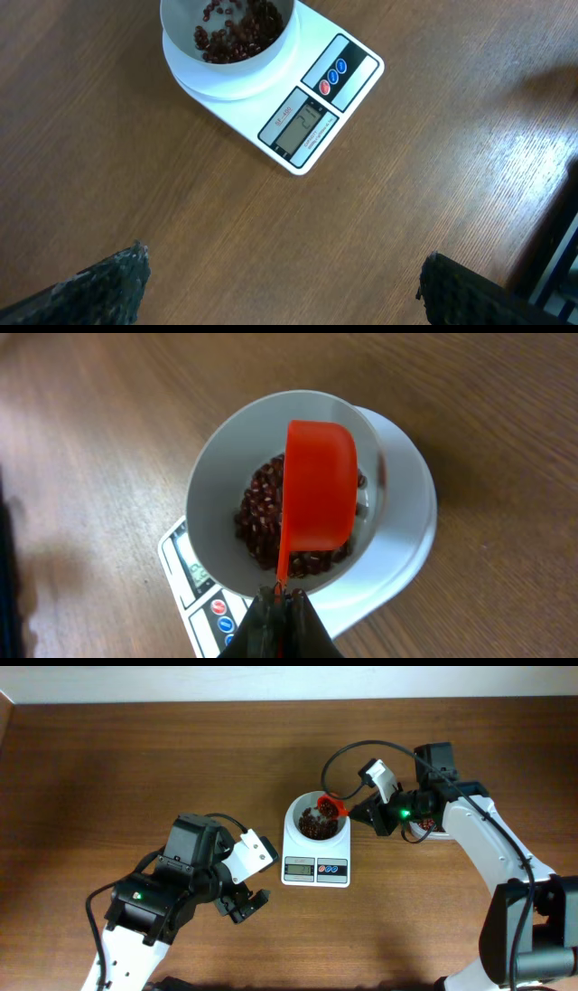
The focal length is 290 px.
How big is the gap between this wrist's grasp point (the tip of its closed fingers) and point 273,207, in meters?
0.212

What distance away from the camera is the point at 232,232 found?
0.305 meters

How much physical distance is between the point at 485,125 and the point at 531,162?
5.7 cm

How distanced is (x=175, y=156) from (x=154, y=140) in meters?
0.031

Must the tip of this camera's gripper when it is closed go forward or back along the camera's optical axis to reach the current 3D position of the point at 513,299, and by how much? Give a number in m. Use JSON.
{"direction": "back", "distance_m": 0.030}

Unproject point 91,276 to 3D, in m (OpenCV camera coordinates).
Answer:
(-0.048, 0.028, 0.070)

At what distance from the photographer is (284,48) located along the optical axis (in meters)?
0.290

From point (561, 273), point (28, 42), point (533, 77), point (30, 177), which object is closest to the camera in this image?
point (561, 273)

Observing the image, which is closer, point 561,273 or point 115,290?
point 115,290

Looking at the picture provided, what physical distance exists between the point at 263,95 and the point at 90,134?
21.1 cm

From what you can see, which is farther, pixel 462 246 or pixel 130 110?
pixel 130 110

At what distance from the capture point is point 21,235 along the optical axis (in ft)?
1.055

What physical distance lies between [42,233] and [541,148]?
53.8cm

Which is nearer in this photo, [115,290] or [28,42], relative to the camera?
[115,290]

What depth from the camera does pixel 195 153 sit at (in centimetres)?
32.2

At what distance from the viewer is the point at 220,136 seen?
0.323m

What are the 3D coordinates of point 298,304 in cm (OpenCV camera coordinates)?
(0.9, 14.0, 28.9)

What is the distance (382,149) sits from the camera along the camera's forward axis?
308 mm

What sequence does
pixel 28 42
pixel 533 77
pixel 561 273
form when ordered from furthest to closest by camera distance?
pixel 28 42, pixel 533 77, pixel 561 273

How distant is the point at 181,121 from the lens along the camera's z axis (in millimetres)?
330

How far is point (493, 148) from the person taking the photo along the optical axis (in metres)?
0.300

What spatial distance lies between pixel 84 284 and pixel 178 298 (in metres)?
0.264

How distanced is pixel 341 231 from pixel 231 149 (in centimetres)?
14.5

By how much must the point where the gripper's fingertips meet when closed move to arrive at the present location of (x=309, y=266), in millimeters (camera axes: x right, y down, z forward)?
(21, 70, 199)

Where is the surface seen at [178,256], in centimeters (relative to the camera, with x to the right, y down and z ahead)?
(-11.5, 9.7, 30.5)

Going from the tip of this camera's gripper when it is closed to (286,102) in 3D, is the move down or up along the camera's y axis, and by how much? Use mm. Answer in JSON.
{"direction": "up", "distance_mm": 96}

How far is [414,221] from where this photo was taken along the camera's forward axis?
0.294 m
